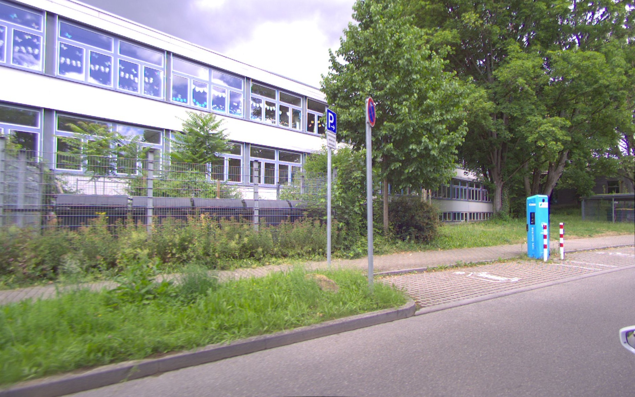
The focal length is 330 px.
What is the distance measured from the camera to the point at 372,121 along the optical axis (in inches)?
197

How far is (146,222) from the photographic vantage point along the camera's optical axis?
6669 millimetres

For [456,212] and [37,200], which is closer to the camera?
[37,200]

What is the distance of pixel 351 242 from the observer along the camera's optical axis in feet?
29.8

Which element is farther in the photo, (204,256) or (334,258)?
(334,258)

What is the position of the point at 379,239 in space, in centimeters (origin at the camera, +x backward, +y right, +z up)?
(-983, 180, -113)

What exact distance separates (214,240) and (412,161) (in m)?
5.61

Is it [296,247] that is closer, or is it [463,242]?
[296,247]

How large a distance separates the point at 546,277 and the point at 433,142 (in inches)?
151

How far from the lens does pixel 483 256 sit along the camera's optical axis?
344 inches

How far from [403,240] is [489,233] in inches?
204

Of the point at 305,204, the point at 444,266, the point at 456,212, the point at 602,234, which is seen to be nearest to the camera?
the point at 444,266

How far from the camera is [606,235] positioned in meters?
14.9

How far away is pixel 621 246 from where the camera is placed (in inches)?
461

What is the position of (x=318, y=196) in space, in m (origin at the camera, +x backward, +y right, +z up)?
(-10.82, -0.05, 0.15)

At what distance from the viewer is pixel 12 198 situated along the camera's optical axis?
7099 millimetres

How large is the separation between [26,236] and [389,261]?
7.11 meters

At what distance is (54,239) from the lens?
5.61 meters

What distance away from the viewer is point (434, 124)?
28.3 feet

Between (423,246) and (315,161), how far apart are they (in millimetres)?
5599

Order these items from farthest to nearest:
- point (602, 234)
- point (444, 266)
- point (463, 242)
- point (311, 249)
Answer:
point (602, 234) > point (463, 242) > point (311, 249) > point (444, 266)

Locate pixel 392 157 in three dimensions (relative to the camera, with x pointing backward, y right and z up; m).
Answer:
(-9.42, 2.11, 1.20)

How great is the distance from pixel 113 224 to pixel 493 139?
20.8m
